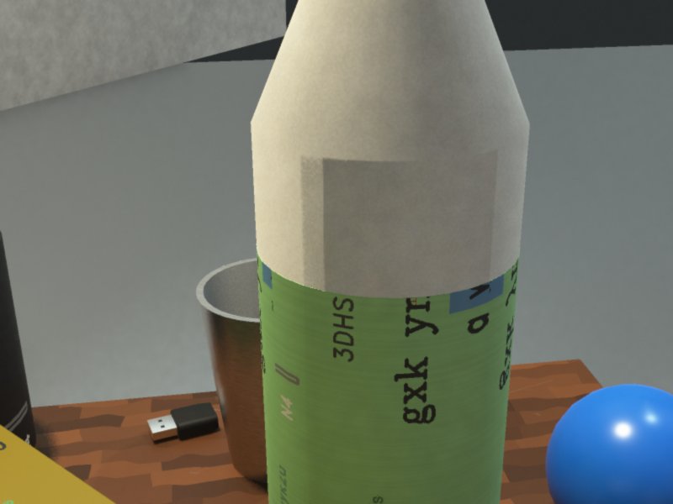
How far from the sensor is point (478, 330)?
0.232m

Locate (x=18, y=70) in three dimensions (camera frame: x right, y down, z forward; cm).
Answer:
(-135.7, -77.5, 373.6)

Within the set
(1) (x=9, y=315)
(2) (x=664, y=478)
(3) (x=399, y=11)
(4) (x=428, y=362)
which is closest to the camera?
(3) (x=399, y=11)

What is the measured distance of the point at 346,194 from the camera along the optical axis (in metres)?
0.211

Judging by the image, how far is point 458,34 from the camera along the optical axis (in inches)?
8.28

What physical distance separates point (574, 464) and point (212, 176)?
8.492ft

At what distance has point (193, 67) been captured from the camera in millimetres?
4518

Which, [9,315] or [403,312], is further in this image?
[9,315]

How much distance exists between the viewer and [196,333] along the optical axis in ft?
6.106

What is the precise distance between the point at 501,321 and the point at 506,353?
0.013 meters

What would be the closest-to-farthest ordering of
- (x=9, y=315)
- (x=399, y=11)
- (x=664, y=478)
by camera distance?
(x=399, y=11) → (x=664, y=478) → (x=9, y=315)

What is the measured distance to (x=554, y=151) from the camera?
3075mm

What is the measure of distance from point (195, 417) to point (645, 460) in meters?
0.210

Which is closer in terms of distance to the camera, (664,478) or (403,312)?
(403,312)

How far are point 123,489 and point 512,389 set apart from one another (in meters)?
0.203

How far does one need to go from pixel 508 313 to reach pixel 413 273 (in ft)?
0.131

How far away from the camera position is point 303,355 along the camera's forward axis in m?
0.236

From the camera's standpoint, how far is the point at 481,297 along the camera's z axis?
0.750 ft

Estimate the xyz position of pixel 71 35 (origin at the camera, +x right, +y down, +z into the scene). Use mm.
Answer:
(-1196, -979, 3951)

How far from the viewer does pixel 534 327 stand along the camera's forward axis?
1.873m

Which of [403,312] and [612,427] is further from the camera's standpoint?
[612,427]

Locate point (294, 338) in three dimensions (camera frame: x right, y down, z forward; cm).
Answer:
(-1.1, 2.3, 23.6)

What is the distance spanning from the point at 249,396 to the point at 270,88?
0.571ft
